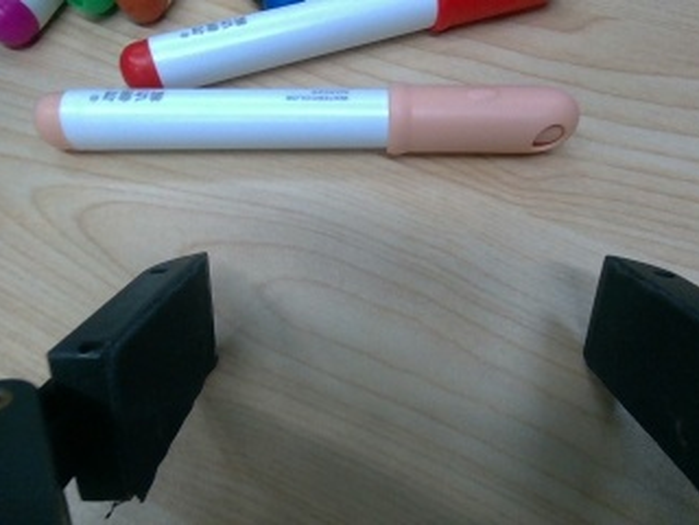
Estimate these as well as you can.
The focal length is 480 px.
[request] If the image were flipped left-to-right, on which side of the peach-capped marker at column 407, row 119 would the red-capped marker at column 202, row 55 be, right or left?
[reply] Right
[request] For someone facing the camera, would it be right to tell them the red-capped marker at column 202, row 55 is on their left compared to the peach-pink cap at column 448, row 119?
[reply] No
